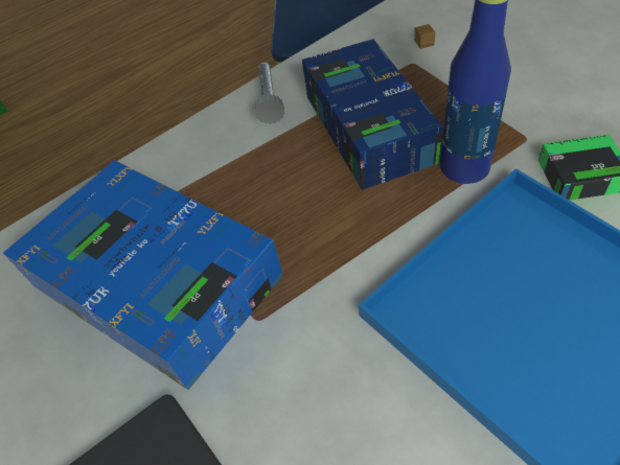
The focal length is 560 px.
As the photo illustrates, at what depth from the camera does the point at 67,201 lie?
1.960ft

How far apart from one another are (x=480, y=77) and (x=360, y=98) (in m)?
0.167

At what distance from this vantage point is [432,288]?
0.553 meters

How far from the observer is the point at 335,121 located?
65.9 cm

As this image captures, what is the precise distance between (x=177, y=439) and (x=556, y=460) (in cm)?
31.7

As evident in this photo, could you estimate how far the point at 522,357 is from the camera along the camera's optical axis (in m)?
0.497

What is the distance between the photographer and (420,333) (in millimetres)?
524

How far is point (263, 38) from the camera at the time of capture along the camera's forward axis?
2.475 m

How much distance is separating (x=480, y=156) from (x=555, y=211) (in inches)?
4.05

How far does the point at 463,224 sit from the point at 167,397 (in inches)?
13.47

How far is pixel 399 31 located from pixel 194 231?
0.484 m

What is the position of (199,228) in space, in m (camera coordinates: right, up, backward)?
(-0.108, 0.004, -0.555)

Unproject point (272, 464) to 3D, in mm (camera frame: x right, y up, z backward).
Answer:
(-31, -195, -469)

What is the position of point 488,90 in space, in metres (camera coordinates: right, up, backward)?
(0.174, 0.139, -0.533)

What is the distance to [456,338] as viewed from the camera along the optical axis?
1.695 feet

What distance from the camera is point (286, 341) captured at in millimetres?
539

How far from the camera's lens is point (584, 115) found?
0.687 metres

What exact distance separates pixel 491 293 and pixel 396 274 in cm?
9.7
